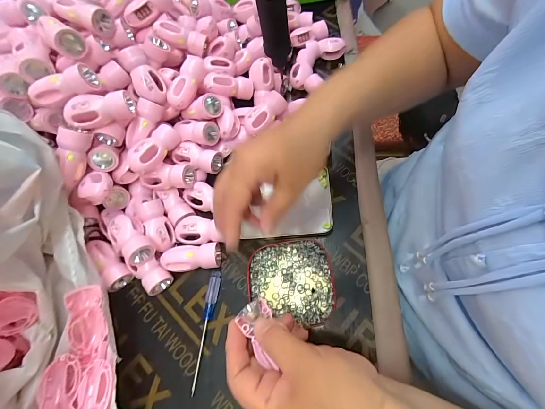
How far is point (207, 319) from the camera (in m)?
0.31
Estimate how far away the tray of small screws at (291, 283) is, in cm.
33.6
